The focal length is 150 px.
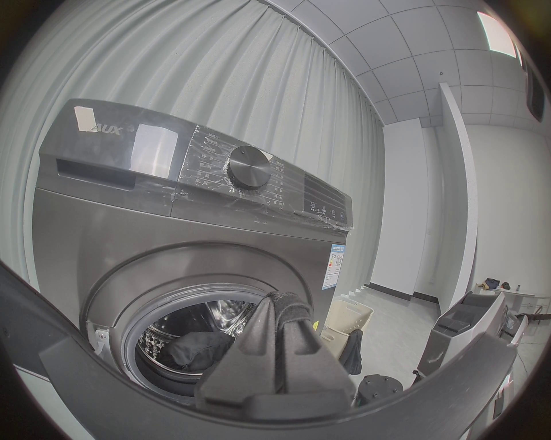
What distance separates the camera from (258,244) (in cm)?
21.3

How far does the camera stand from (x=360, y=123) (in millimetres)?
1557

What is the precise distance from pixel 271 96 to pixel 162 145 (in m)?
1.006

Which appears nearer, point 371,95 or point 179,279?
point 179,279

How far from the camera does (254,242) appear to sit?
0.209 metres

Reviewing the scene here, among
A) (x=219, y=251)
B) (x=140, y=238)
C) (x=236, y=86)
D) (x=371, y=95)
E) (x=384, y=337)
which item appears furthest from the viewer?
(x=371, y=95)

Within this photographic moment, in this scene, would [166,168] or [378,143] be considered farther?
[378,143]

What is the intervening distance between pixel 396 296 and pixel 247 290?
8.287 feet

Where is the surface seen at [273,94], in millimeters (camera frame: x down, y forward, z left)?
(-841, 817, 14)

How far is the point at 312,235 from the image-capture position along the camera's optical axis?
27.5 centimetres

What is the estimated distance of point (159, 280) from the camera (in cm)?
15.2

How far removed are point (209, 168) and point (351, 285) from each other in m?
2.025

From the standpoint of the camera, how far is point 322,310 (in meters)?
0.330

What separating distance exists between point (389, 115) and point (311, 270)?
10.606 ft

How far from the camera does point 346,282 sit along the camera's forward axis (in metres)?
1.568

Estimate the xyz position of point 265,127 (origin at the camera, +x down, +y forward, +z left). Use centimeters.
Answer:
(-55.2, 80.7, 6.2)

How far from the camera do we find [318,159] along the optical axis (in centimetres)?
107.9

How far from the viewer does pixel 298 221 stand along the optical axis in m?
0.249

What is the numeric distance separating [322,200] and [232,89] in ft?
2.877

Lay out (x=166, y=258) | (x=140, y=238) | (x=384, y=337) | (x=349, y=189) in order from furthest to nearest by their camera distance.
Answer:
(x=349, y=189) > (x=384, y=337) > (x=166, y=258) > (x=140, y=238)

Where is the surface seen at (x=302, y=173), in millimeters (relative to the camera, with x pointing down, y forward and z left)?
(-83, 257, -48)

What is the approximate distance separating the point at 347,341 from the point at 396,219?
2.184 m

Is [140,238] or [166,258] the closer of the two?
[140,238]
